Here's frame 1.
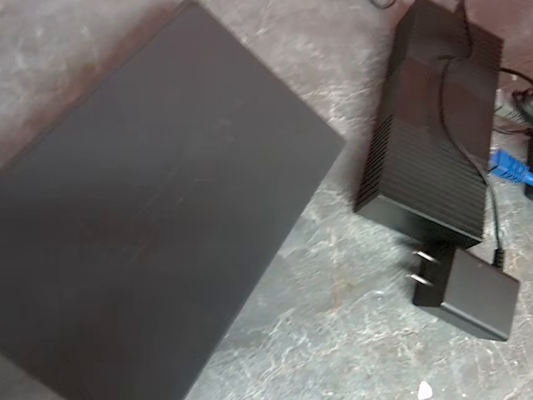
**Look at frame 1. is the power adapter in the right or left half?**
right

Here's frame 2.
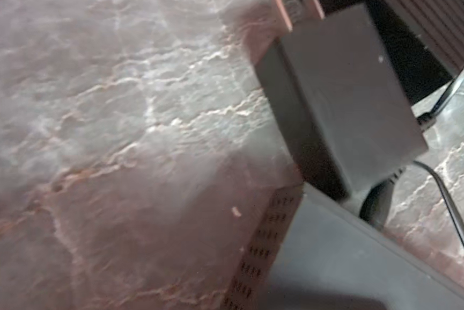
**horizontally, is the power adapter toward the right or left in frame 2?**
right

